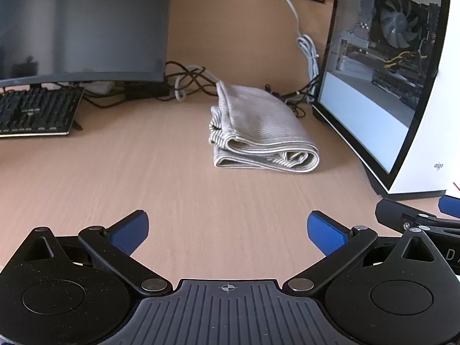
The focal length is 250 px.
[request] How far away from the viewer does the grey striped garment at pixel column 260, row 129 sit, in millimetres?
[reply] 386
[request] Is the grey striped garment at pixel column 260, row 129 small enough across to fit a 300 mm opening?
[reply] yes
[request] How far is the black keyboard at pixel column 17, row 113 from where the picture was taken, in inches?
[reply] 14.9
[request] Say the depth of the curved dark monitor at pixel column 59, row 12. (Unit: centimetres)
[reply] 34.5
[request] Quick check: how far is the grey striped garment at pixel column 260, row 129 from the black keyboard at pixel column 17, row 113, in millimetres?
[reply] 487
